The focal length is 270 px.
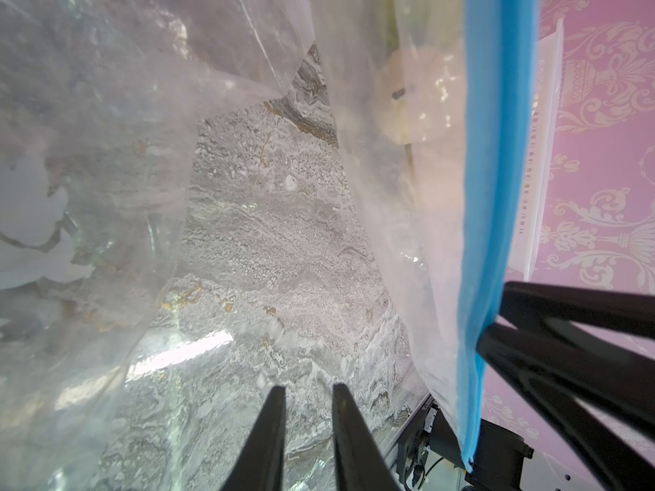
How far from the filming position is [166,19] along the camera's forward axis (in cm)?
11.8

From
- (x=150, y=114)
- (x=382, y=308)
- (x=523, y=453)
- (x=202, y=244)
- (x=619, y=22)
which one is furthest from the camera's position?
(x=619, y=22)

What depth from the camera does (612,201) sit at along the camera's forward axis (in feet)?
1.816

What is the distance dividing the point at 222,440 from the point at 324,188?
173mm

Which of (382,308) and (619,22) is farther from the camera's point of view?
(619,22)

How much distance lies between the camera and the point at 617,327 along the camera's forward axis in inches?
3.16

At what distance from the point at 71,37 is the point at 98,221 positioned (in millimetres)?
64

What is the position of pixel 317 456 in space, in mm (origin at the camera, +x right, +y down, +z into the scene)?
(-10, 177, 250)

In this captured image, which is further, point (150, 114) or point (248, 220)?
point (248, 220)

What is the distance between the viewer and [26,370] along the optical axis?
96 mm

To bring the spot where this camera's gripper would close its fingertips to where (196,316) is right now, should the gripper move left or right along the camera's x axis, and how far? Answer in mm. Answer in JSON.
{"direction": "left", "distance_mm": 65}

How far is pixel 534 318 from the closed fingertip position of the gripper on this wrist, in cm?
7.9

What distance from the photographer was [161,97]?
12.0 centimetres

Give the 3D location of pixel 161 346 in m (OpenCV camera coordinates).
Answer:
(-0.083, 0.047, 0.133)

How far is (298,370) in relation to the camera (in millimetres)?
216

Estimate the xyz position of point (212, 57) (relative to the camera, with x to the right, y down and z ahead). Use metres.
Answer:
(-0.059, -0.090, 0.135)

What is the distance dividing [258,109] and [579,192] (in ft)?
2.248

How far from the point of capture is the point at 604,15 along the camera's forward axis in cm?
53.4

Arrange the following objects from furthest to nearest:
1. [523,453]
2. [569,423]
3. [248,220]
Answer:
[523,453] > [248,220] > [569,423]

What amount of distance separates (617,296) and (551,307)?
0.015 m

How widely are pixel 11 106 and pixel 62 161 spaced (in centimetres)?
1.9

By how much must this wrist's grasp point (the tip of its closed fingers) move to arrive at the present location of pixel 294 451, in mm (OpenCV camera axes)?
(-22, 107, 129)

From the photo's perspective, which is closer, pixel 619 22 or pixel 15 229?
pixel 15 229

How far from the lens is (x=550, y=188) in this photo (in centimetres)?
60.7

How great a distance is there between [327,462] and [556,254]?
24.33 inches

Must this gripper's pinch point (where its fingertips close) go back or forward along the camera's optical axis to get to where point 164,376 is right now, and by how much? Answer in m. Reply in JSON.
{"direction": "forward", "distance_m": 0.040}

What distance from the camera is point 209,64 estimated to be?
0.135m
